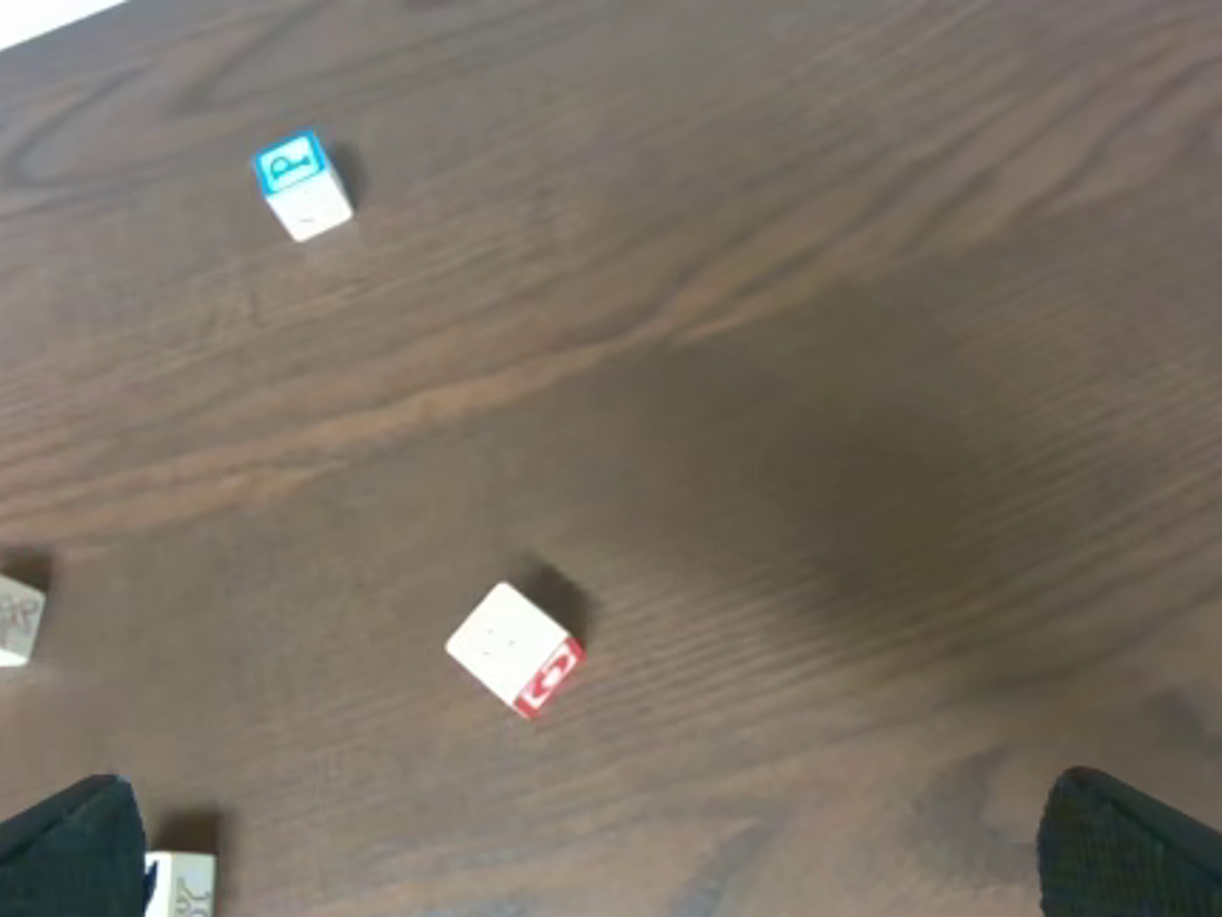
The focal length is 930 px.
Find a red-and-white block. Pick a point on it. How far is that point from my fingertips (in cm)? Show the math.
Where the fingertips would meet: at (576, 848), depth ≈ 9.5 cm
Red-and-white block: at (514, 645), depth ≈ 30.1 cm
Forward = object depth − fingertip depth = 30.1 − 9.5 = 20.6 cm
Right of the fingertips ≈ -2.1 cm
Down from the fingertips ≈ 0.9 cm
Distance = √(forward² + right² + down²) = √(20.6² + (-2.1)² + 0.9²) = 20.7 cm
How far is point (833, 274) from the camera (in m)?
0.37
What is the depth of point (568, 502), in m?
0.35
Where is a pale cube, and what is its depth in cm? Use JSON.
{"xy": [178, 912], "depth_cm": 29.7}
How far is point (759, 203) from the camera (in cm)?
38.8
